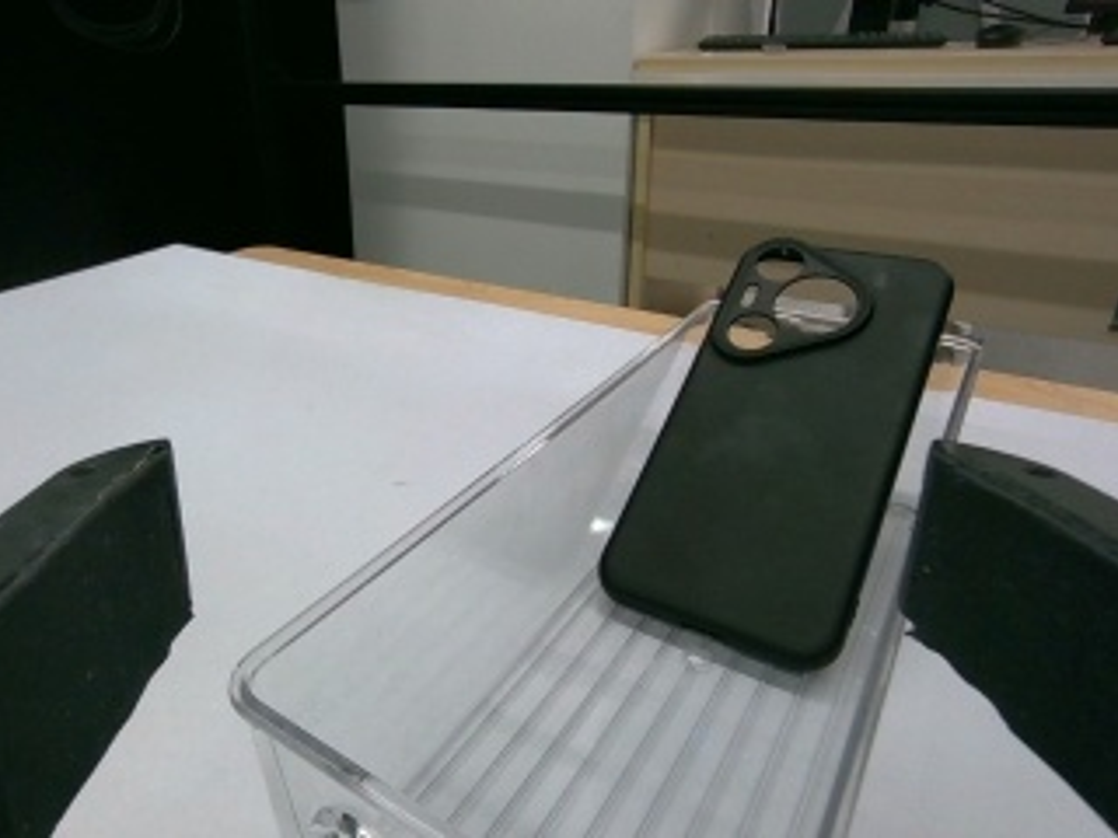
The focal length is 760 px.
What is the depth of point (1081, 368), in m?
1.241
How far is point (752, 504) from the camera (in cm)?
24.6
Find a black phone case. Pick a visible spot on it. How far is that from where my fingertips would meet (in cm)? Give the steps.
Where the fingertips would meet: pixel (532, 462), depth ≈ 11.2 cm
Black phone case: pixel (738, 546), depth ≈ 24.0 cm
Forward = object depth − fingertip depth = 24.0 − 11.2 = 12.8 cm
Right of the fingertips ≈ 7.5 cm
Down from the fingertips ≈ 3.4 cm
Total distance = √(forward² + right² + down²) = √(12.8² + 7.5² + 3.4²) = 15.2 cm
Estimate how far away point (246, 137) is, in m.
1.596
